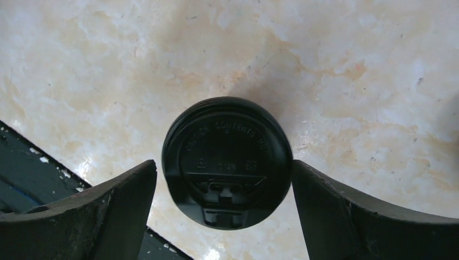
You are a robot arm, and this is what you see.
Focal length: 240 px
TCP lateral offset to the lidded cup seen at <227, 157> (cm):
0.3 to the right
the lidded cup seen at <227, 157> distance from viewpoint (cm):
14.5
